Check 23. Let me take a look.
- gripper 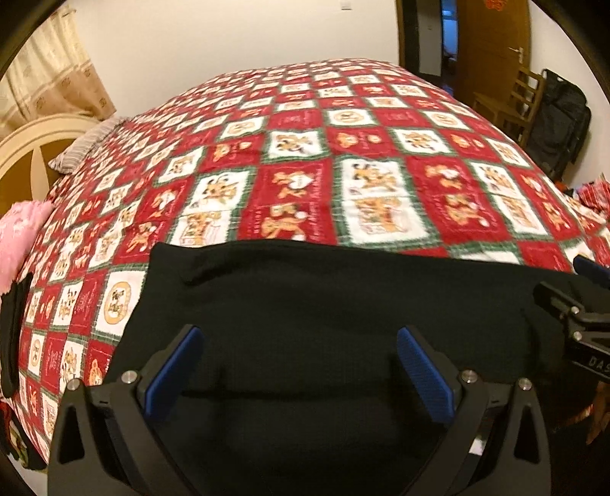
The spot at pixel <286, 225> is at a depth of 0.225 meters.
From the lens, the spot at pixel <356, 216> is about 0.218 meters away.
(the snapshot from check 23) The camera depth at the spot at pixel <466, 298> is 0.141 meters.
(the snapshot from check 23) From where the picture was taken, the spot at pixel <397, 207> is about 0.215 meters away.
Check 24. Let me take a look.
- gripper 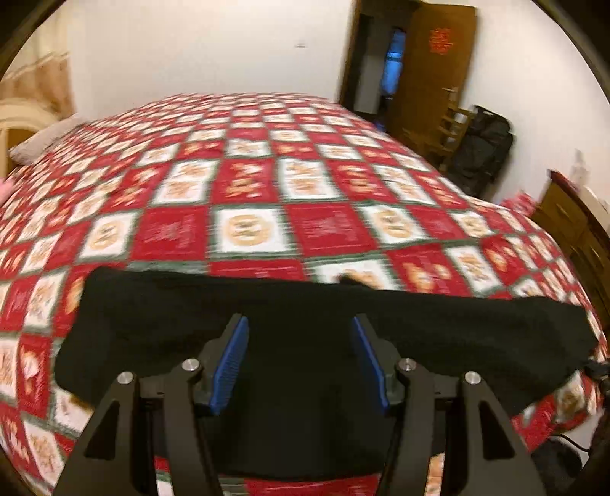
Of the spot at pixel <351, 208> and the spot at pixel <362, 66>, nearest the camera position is the spot at pixel <351, 208>.
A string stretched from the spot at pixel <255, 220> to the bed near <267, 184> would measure 0.092 meters.
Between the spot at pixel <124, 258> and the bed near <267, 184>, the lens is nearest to the spot at pixel <124, 258>.
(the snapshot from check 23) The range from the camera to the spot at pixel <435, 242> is 0.185 meters.
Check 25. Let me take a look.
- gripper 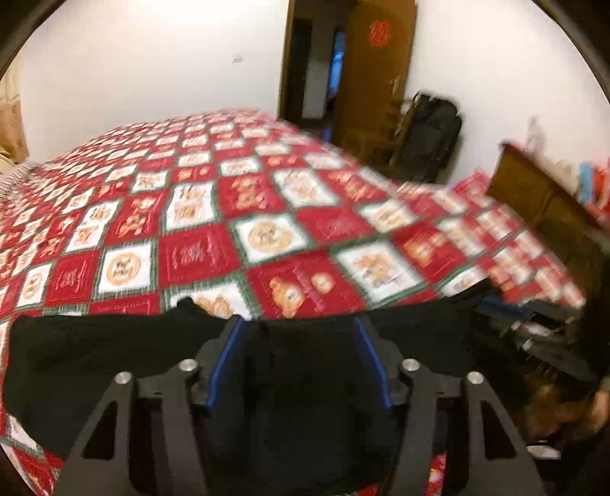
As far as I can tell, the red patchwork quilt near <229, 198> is 0.352 meters from the camera.
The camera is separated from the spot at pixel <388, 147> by 1.667 meters.
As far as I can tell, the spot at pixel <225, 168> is 0.442 meters from the camera.
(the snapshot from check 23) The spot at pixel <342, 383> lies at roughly 0.128 meters from the camera.
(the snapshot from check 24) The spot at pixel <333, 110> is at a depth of 0.759 meters.
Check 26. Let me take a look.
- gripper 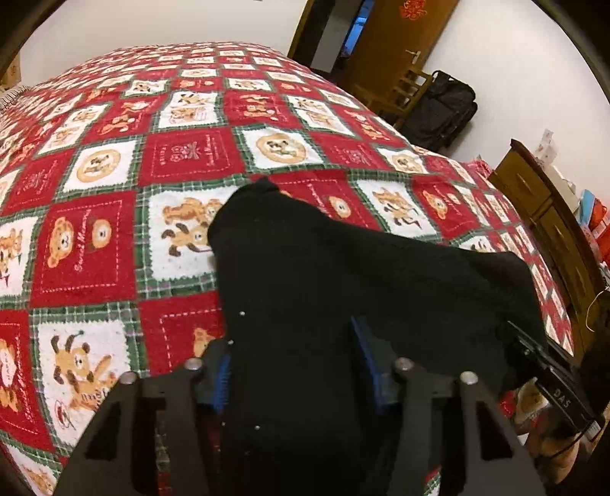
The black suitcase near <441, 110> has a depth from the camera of 1.230 meters.
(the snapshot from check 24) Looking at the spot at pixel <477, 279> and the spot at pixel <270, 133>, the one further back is the spot at pixel <270, 133>.
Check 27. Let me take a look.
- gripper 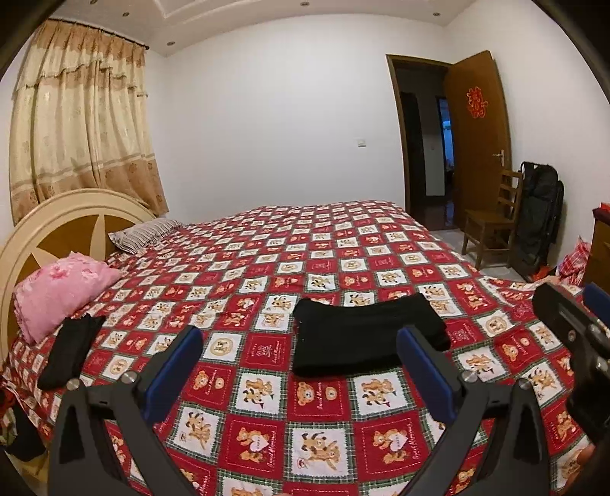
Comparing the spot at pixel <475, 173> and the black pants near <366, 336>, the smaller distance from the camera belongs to the black pants near <366, 336>.
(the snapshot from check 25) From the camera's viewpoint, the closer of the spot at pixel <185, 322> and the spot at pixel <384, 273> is the spot at pixel <185, 322>.
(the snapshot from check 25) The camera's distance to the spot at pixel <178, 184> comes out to 0.386 meters.
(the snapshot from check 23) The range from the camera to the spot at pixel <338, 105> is 0.386 meters.
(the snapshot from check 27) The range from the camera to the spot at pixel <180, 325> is 0.532 meters.
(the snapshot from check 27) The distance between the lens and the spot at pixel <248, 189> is 2.285 meters.
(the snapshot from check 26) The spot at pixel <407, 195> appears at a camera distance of 0.243 meters.
